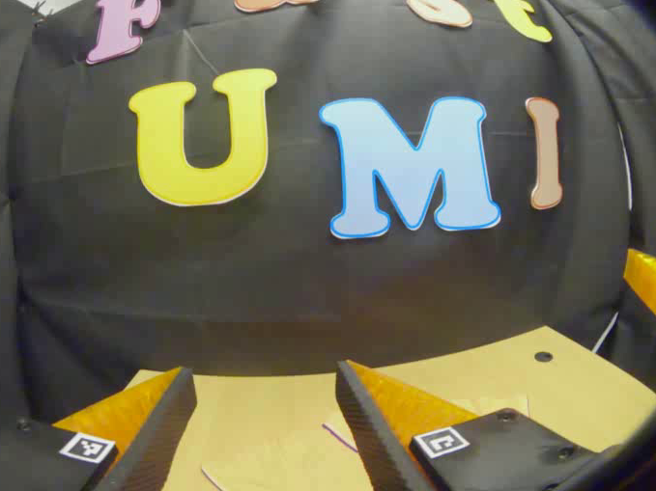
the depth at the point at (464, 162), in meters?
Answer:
Approximately 0.686 m.
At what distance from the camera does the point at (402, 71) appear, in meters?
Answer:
Approximately 0.670 m.
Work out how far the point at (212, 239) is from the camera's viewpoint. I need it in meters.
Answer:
Approximately 0.650 m.
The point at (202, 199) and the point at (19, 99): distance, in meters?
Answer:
Approximately 0.851 m.
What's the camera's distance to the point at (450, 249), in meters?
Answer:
Approximately 0.732 m.
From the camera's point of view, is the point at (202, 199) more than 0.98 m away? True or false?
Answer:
False.
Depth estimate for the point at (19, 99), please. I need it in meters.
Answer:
Approximately 0.517 m.
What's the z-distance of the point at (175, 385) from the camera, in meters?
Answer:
Approximately 0.115 m.
